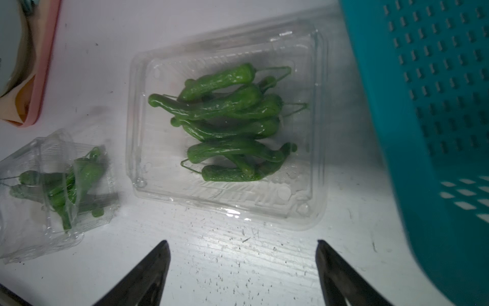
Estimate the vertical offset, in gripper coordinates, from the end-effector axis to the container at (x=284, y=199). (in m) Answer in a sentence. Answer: It's 0.033 metres down in the gripper's frame.
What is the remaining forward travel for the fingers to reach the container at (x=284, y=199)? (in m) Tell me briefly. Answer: Around 0.077 metres to go.
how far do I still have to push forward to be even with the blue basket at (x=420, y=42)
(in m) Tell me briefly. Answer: About 0.103 metres, forward only.
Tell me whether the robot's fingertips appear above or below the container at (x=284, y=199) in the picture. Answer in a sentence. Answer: In the picture, the robot's fingertips are below the container at (x=284, y=199).
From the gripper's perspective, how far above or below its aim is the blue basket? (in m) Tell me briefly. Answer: Just 0.100 metres up.
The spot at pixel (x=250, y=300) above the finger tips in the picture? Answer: No.
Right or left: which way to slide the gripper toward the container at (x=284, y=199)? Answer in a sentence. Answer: I'd say right.
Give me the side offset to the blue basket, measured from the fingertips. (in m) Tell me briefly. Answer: Probably 0.146 metres to the right.
